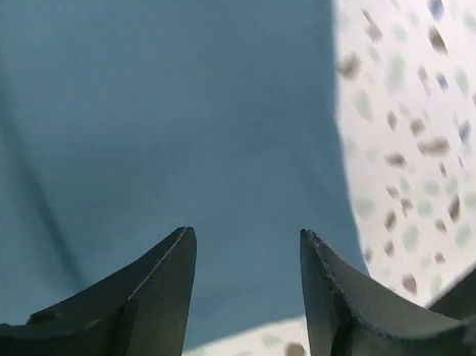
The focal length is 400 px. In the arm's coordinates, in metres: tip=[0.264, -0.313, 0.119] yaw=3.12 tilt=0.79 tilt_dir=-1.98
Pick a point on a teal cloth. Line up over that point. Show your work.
Teal cloth: pixel (163, 49)
Spot straight below the gripper: (191, 189)
Offset right in the image ~ -0.015 m
Offset up in the image ~ 0.084 m
Image right, in the arm's axes = (cos(yaw), sin(yaw)) = (cos(3.12), sin(3.12)) = (-1.000, 0.022)
Image up, in the arm's axes = (-sin(yaw), cos(yaw)) = (-0.022, -1.000)
Move = offset right * image right + offset up * image up = -0.015 * (-1.000, 0.022) + 0.084 * (-0.022, -1.000) = (0.013, -0.084) m
Goal = tip + move = (0.264, -0.313) + (0.013, -0.084) = (0.277, -0.397) m
Length of the move = sqrt(0.013**2 + (-0.084)**2) = 0.085 m
Lined up before moving (within 0.02 m)? 0.085 >= 0.02, so no
